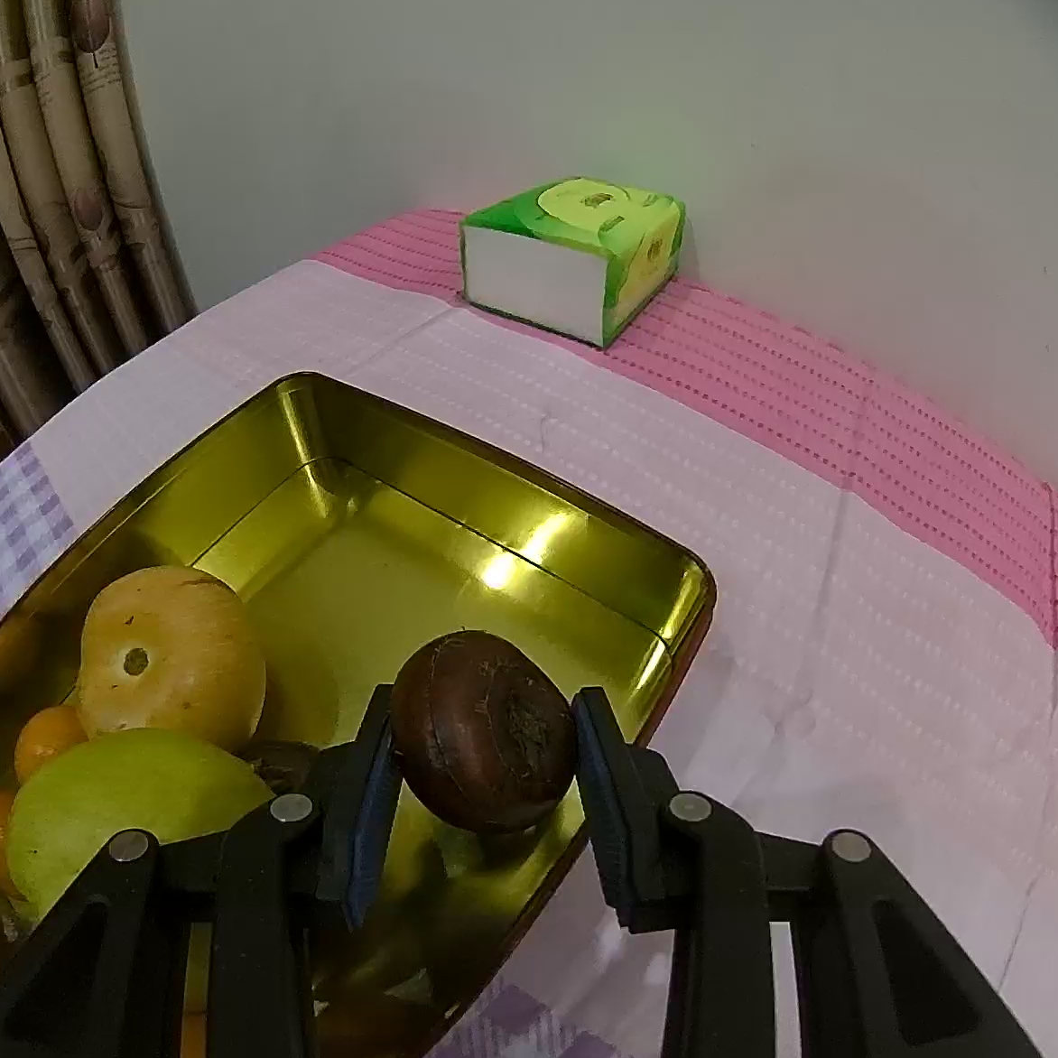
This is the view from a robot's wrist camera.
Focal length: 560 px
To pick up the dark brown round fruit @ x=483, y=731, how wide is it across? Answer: approximately 3.4 cm
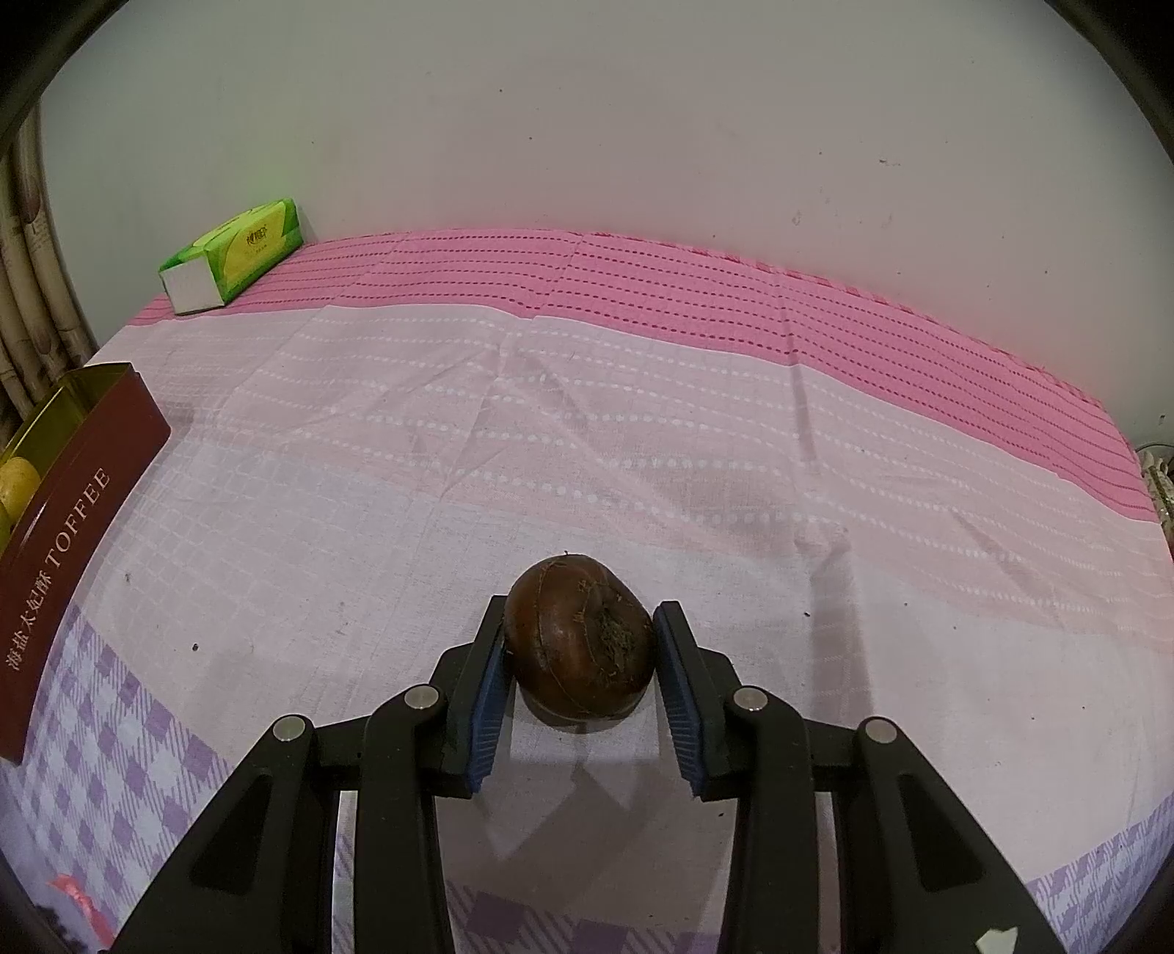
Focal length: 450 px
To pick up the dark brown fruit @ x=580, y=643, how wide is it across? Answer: approximately 3.4 cm
